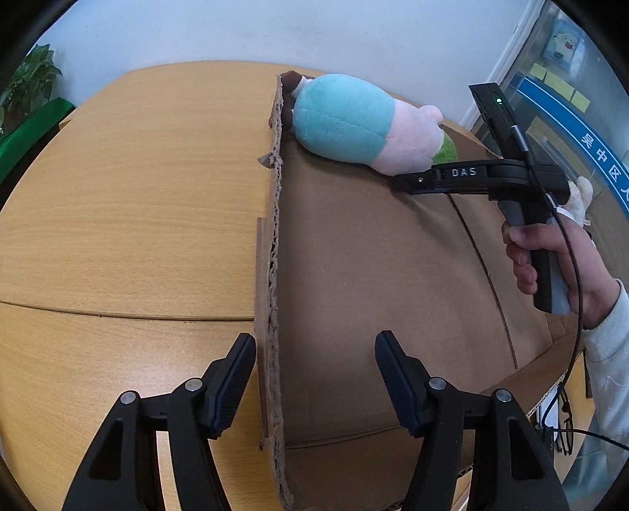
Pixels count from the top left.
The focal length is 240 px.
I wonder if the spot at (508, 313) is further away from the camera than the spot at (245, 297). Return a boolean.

true

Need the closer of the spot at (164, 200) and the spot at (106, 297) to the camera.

the spot at (106, 297)

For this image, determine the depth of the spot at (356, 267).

0.191 m

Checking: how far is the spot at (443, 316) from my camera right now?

0.191 m

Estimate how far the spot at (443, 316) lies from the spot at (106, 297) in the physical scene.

0.270 m

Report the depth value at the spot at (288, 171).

0.225 m

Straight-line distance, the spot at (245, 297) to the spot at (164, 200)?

0.120 m

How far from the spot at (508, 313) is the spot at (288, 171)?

0.300 m

